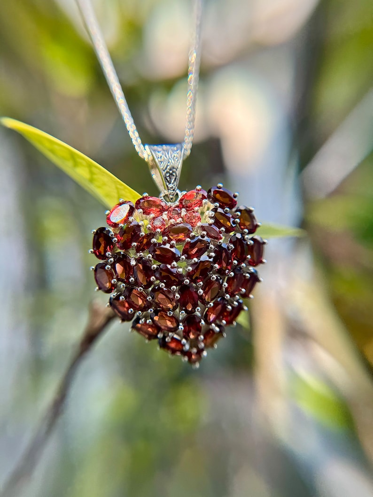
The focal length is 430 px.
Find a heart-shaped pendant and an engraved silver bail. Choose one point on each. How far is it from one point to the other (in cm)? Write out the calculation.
Heart-shaped pendant: pixel (179, 266), depth ≈ 6.5 cm
Engraved silver bail: pixel (167, 167), depth ≈ 7.3 cm
Gap in the image plane ≈ 1.7 cm
Depth gap = 7.3 - 6.5 = 0.8 cm
Total distance = √(gap in the image plane² + depth gap²) = √(1.7² + 0.8²) = 1.9 cm
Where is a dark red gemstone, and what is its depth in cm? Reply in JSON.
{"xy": [164, 253], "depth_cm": 6.2}
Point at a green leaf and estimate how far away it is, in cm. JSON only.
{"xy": [279, 231], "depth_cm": 7.7}
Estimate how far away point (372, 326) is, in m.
0.095
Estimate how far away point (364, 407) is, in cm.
9.0
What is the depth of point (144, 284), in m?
0.064
